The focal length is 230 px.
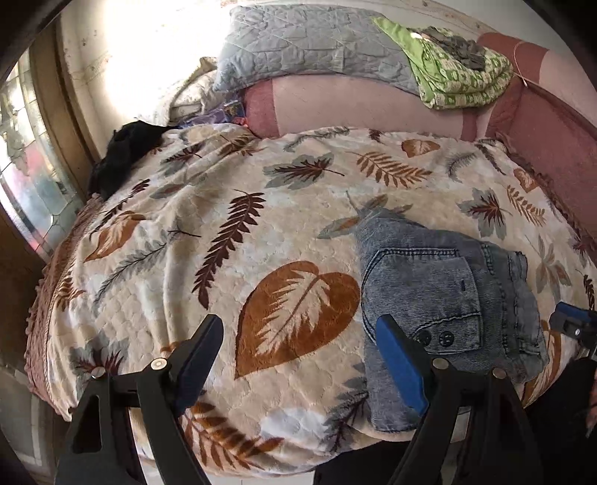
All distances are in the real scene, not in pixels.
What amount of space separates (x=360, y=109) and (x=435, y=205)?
0.396 metres

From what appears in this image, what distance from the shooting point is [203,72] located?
1.728 ft

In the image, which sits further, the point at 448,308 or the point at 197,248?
the point at 197,248

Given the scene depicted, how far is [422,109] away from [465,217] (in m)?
0.437

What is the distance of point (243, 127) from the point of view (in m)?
0.598

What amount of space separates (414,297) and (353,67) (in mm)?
630

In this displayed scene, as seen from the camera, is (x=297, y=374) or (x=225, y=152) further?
(x=225, y=152)

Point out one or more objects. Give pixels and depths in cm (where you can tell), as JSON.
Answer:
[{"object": "pink headboard", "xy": [355, 108], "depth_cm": 54.5}, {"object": "grey-blue denim pants", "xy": [443, 298], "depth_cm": 17.7}, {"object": "grey quilted pillow", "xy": [309, 44]}, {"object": "leaf-print blanket", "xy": [223, 238], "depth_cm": 32.2}, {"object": "black garment", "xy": [123, 153], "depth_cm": 49.0}, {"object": "folded green blanket", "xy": [459, 71]}]

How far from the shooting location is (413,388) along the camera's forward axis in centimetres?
6.6

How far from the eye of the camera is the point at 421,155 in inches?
17.80

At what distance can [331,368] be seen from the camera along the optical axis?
0.618 feet

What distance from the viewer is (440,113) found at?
51.3 centimetres

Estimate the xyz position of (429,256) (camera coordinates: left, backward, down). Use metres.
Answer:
(-0.138, -0.212, 0.000)

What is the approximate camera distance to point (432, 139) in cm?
53.0

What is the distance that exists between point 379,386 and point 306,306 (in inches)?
4.39

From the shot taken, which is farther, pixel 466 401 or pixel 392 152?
pixel 392 152

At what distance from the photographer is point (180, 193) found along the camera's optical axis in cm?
35.2

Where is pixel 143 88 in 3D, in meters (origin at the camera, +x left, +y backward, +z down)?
(0.645, -0.595, -0.707)
